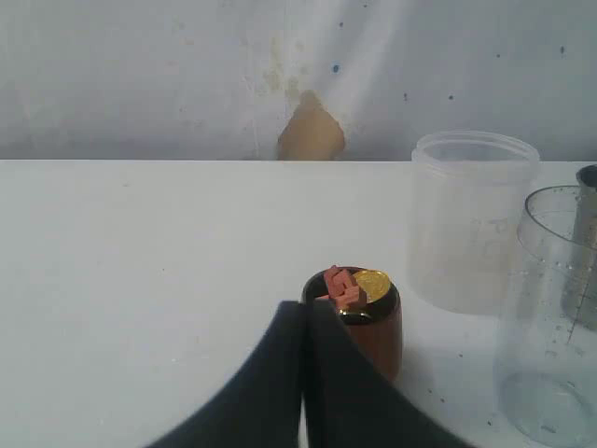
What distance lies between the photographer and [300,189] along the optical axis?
26.20 inches

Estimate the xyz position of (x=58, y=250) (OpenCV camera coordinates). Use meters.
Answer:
(-0.275, 0.054, 0.531)

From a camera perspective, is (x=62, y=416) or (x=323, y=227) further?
(x=323, y=227)

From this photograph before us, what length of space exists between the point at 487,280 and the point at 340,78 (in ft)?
1.47

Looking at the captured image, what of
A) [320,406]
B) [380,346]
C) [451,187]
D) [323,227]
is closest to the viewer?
[320,406]

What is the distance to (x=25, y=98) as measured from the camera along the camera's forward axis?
0.79m

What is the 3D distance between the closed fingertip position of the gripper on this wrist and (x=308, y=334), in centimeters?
2.4

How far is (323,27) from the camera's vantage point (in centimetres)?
70.8

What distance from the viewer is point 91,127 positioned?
2.671 feet

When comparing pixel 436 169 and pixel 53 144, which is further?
pixel 53 144

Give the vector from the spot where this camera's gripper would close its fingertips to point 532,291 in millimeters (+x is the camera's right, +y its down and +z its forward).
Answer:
(135, 20, 152)

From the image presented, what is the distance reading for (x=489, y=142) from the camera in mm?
431

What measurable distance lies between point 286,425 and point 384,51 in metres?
0.72

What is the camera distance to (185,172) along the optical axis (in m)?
0.73

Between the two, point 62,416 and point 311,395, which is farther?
point 62,416

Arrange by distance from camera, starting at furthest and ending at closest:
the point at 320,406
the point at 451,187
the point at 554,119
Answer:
the point at 554,119 → the point at 451,187 → the point at 320,406

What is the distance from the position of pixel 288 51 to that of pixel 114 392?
0.55 metres

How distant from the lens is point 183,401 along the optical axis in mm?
341

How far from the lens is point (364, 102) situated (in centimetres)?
75.7

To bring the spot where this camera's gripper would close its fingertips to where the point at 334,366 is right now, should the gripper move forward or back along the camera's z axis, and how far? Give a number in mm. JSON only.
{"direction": "back", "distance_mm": 36}

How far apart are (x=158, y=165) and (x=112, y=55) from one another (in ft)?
0.62

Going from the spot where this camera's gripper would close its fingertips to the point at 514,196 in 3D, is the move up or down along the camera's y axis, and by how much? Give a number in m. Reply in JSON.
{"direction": "up", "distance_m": 0.038}

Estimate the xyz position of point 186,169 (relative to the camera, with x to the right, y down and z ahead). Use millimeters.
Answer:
(-181, -56, 745)

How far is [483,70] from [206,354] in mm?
595

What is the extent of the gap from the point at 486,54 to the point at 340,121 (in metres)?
0.24

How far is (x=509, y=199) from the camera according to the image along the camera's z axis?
36.0 centimetres

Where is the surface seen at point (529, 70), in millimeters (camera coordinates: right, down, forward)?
(355, -204, 712)
